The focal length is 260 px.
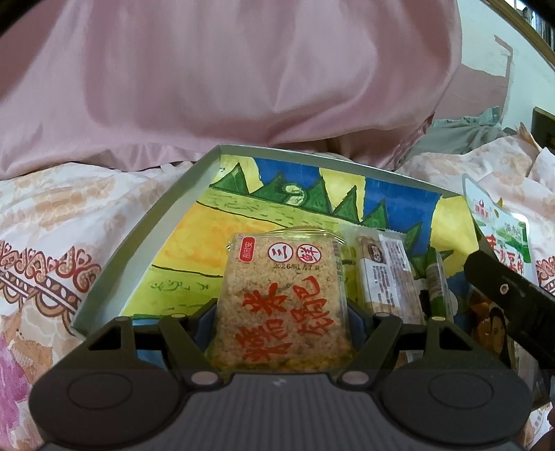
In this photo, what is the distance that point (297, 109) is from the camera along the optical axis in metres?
0.374

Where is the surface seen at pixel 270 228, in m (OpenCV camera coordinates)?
(-0.009, -0.011, 0.231)

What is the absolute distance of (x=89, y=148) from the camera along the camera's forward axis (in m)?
0.302

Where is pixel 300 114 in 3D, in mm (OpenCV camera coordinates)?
(33, -206, 384)

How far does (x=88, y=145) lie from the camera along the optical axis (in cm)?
30.5

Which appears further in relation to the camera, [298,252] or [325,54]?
[325,54]

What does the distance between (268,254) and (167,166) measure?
25.6 centimetres

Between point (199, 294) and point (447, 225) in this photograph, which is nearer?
point (199, 294)

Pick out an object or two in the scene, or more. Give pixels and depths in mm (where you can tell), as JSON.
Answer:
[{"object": "wrapped bar", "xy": [389, 274], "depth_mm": 160}, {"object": "shallow box", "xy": [146, 239], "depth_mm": 180}, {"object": "thin green packet", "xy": [438, 288], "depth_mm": 172}, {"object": "floral patterned quilt", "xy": [52, 243]}]

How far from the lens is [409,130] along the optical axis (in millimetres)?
365

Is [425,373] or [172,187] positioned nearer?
[425,373]

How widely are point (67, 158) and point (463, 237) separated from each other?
1.806ft

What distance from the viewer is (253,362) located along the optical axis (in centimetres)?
10.6

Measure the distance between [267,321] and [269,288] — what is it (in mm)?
20

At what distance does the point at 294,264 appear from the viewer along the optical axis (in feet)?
0.489

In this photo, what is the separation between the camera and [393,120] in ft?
1.096

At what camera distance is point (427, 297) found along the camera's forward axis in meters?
0.182

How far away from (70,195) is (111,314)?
0.572ft
